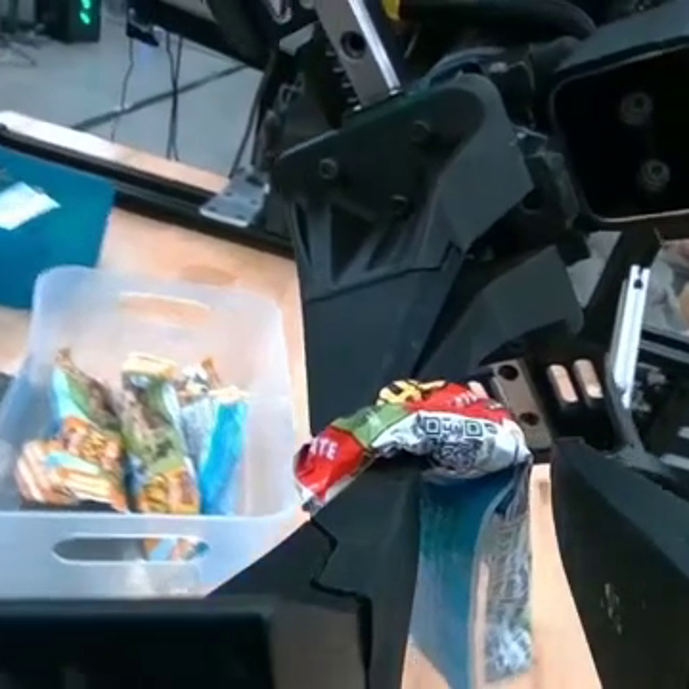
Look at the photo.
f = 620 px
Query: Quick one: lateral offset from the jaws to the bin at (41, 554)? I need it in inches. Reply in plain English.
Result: Something like 6.3in left.
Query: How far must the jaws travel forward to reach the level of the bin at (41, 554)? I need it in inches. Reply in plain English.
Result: Approx. 4.0in.
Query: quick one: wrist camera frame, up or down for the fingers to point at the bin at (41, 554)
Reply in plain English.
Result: The gripper should go down.
